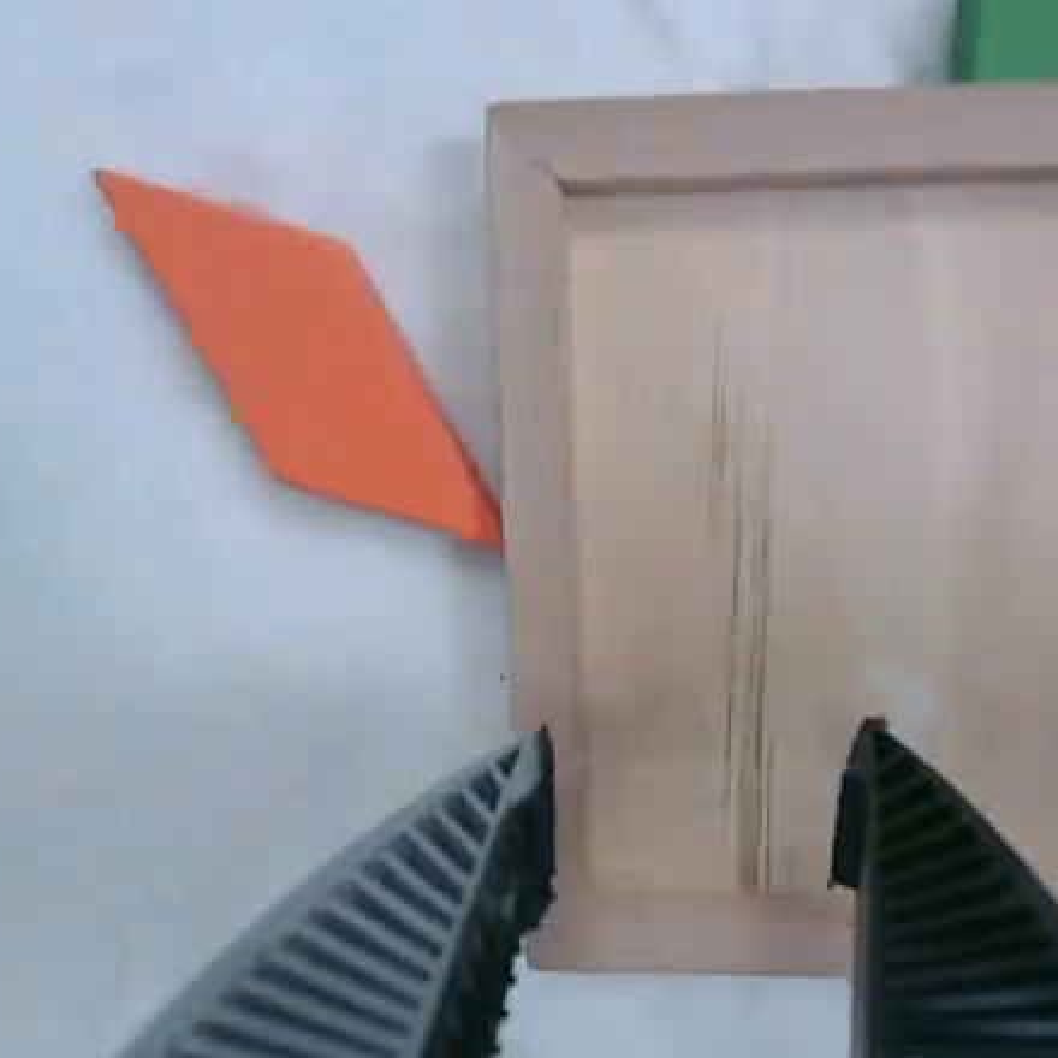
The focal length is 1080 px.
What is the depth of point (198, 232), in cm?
15.8
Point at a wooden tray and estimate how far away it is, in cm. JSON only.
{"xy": [943, 409], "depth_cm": 15.4}
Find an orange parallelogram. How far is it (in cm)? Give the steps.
Position in the image: (287, 318)
Endpoints: (231, 402), (384, 306)
Span in the image = √((384 - 231)² + (402 - 306)²) = 181 px
Real span ≈ 2.7 cm
Depth = focal length × real span / span in the image = 1080 × 2.7 / 181 = 16.1 cm
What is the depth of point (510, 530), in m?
0.158
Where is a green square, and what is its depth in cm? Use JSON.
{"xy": [1003, 37], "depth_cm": 14.1}
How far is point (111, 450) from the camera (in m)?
0.167
